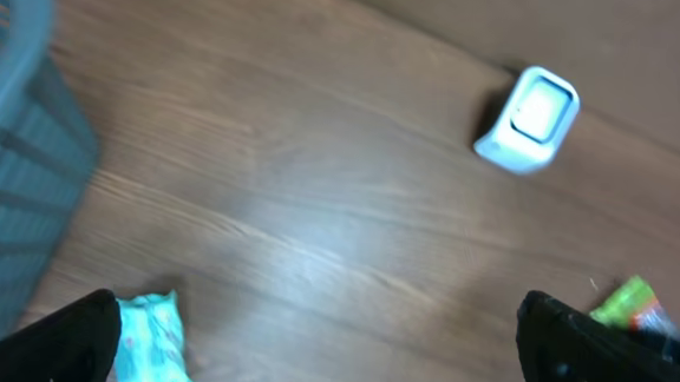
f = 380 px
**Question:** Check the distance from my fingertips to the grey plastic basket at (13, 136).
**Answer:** Roughly 24.9 centimetres

